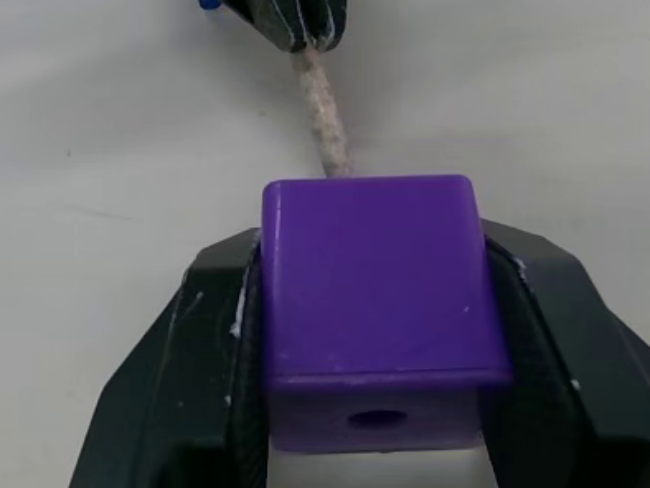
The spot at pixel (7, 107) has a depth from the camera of 5.3 inches.
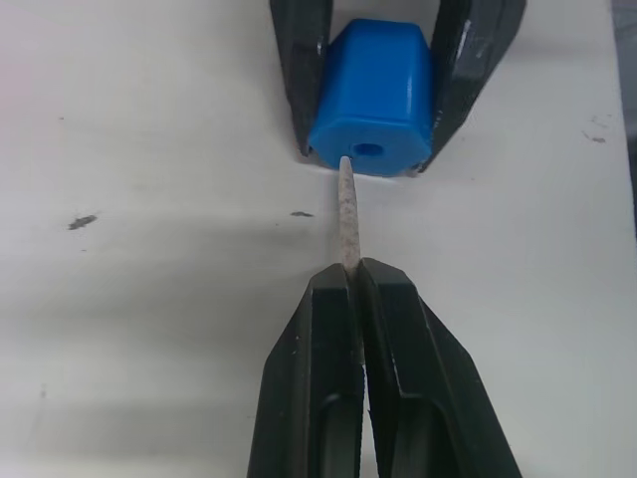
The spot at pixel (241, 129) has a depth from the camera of 4.6 inches.
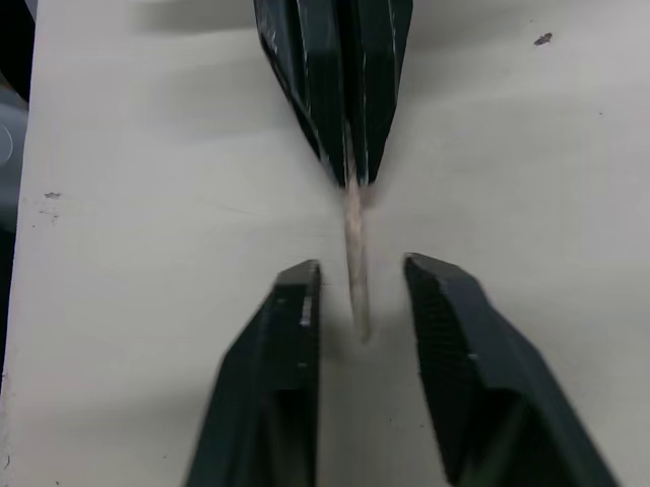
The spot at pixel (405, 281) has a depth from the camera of 3.9 inches.
